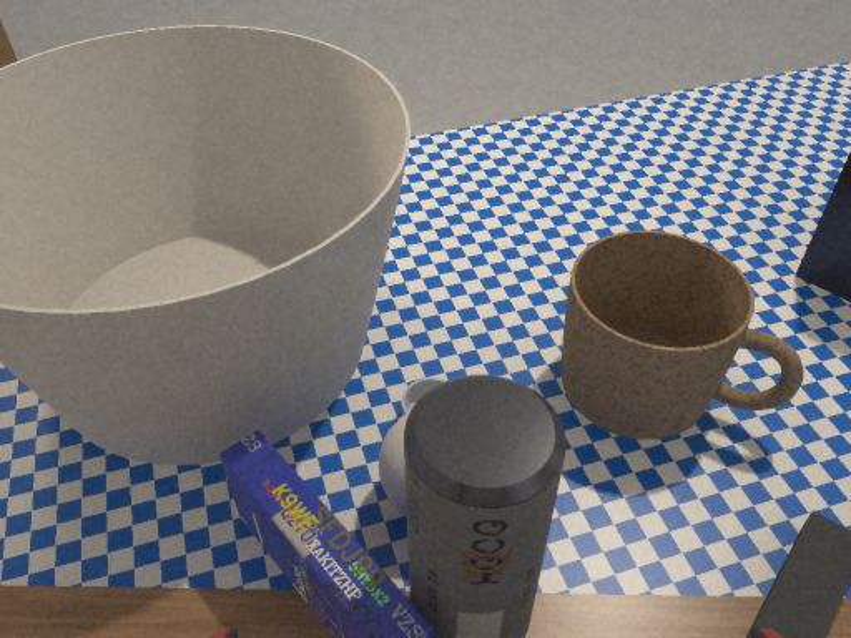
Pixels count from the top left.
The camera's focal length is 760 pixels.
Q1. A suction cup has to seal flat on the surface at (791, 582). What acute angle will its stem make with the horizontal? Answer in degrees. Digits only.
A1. 90

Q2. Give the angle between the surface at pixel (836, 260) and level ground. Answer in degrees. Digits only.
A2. 90

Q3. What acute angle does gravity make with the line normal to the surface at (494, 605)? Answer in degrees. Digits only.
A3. 90

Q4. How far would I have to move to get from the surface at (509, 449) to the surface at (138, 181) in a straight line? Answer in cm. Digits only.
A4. 34.9

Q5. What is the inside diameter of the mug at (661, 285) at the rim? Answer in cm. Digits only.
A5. 8.6

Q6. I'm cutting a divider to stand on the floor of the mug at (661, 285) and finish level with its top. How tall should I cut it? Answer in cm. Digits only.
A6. 7.2

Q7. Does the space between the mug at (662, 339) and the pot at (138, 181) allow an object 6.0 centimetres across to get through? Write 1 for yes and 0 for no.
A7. 1

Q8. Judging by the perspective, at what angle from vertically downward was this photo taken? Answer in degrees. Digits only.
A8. 45

